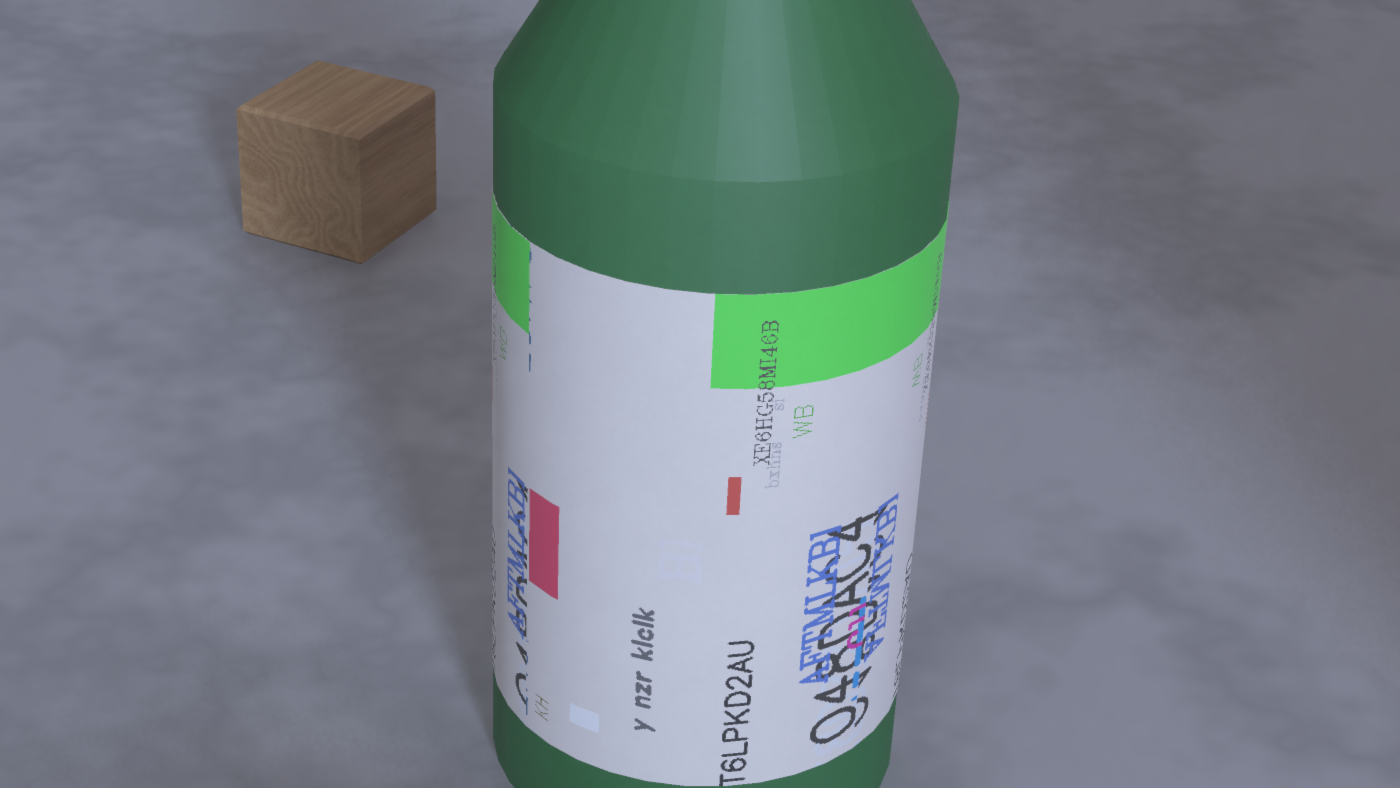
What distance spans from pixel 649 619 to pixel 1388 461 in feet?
0.648

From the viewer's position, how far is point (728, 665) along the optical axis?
34.8 centimetres

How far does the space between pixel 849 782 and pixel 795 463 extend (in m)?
0.065

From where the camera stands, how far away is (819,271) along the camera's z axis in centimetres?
31.8

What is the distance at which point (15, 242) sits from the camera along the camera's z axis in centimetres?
53.4

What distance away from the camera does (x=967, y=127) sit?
61.2 cm

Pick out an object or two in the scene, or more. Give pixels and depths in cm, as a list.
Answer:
- block (337, 160): 52.1 cm

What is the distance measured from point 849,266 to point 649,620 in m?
0.061

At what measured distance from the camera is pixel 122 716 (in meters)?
0.391

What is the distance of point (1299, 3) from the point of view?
701 mm

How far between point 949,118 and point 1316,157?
304 millimetres

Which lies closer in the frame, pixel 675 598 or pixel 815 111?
pixel 815 111

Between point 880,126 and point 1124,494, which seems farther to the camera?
point 1124,494

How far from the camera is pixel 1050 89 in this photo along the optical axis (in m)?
0.636

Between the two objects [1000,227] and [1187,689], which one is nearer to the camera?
[1187,689]

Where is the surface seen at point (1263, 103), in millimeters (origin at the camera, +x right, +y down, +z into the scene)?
(149, -77, 634)

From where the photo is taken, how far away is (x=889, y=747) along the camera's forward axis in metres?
0.385

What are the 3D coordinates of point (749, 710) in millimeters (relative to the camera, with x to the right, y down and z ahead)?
(7, 46, 353)
